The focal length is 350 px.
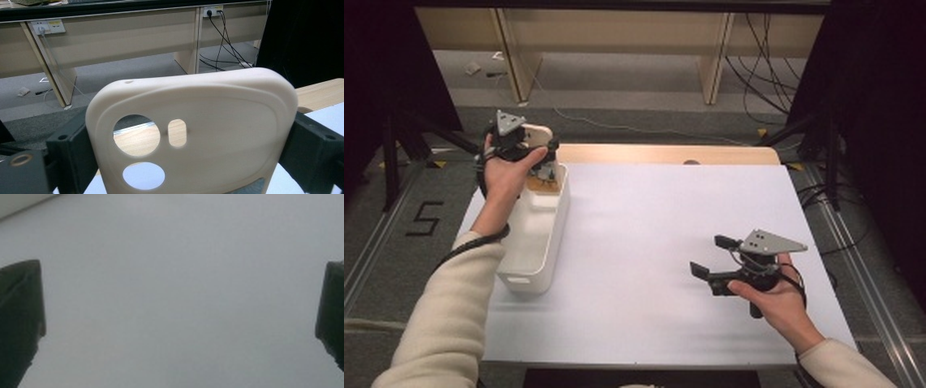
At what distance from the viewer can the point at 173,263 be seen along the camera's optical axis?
28.4 cm

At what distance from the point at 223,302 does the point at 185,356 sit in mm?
53

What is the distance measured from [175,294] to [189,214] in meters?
0.107

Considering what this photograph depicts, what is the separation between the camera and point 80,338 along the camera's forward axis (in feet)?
0.775

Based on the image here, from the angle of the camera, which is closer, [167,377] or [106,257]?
[167,377]

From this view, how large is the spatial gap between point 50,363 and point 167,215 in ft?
0.581

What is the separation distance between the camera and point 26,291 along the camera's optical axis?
8.4 centimetres

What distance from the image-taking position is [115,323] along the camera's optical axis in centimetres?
24.5

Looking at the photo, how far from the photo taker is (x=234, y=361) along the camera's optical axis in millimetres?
220

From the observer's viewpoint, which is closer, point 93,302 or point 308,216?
point 93,302

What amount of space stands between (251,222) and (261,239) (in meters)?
0.026

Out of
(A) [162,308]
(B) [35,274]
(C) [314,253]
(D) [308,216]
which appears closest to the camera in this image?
(B) [35,274]

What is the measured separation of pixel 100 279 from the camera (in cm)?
27.6

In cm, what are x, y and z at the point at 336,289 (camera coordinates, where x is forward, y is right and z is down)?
(9.4, 4.3, -0.1)

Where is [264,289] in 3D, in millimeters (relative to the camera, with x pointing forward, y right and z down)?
(260, 67, -2)

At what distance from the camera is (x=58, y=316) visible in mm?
251

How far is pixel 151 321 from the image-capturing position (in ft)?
0.802

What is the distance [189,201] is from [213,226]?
0.165ft

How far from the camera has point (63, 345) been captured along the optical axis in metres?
0.233

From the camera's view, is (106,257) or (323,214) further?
(323,214)

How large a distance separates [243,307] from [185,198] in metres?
0.154

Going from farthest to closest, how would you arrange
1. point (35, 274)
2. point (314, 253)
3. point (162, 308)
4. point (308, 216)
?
point (308, 216)
point (314, 253)
point (162, 308)
point (35, 274)

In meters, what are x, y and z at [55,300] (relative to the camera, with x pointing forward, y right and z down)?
(0.262, -0.089, 0.007)
